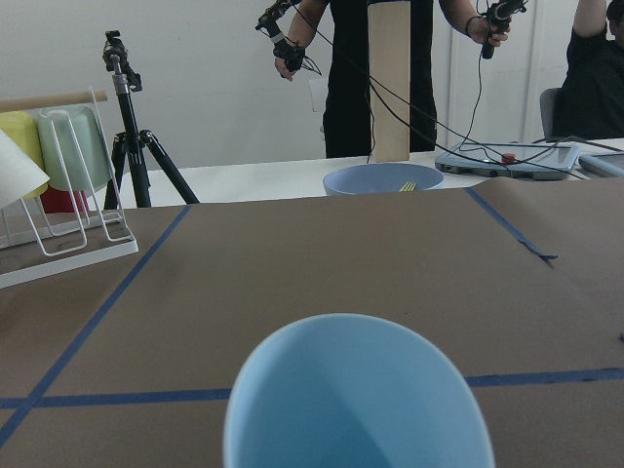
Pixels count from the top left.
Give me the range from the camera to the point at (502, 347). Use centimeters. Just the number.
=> 31
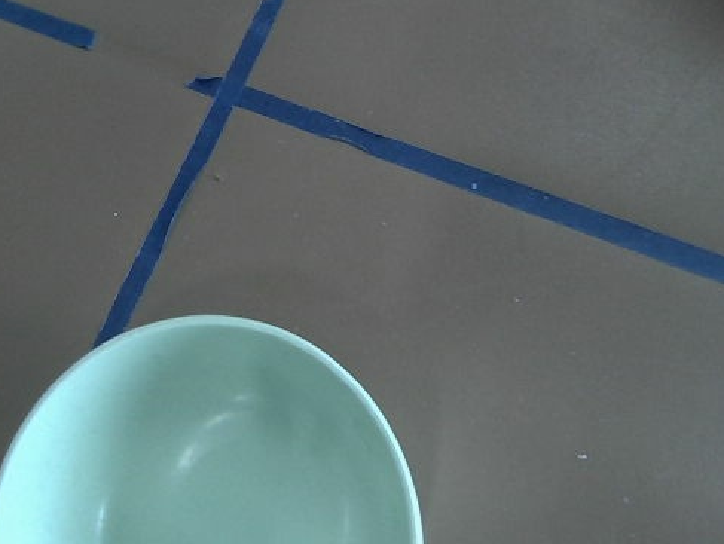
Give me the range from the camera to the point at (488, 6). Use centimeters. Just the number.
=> 28
